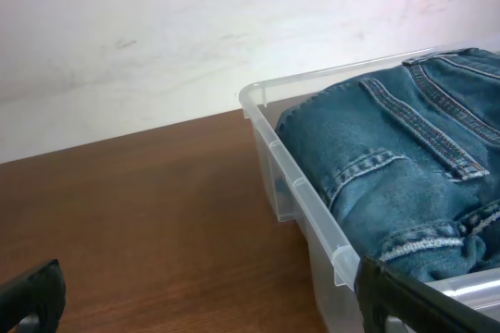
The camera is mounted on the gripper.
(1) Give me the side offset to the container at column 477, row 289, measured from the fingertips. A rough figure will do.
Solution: My estimate is 4 inches to the right.
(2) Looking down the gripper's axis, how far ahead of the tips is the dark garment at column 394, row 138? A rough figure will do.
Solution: That'd be 5 inches.
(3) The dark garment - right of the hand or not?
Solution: yes
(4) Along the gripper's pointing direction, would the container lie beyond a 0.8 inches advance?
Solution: no
